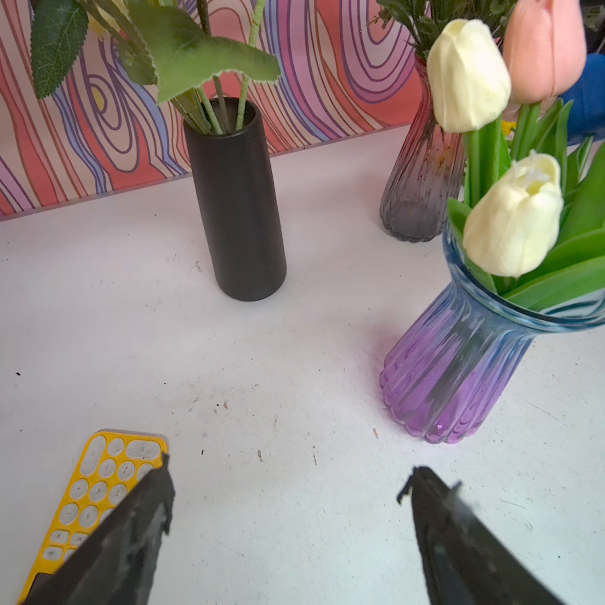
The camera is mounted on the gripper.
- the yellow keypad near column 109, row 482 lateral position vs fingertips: Left 0.17 m
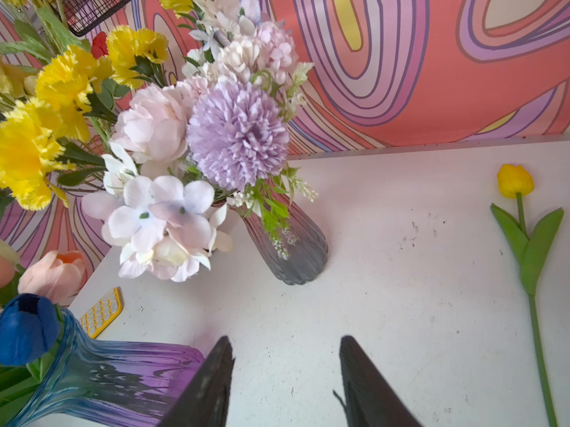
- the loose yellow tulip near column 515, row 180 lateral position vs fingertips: Right 0.31 m
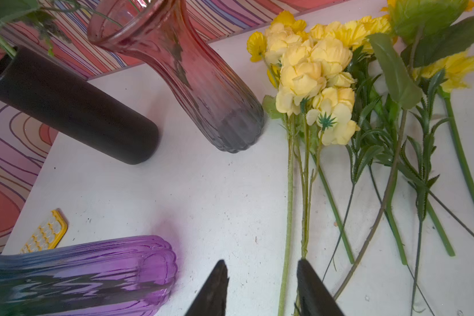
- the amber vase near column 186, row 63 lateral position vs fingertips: Left 0.08 m
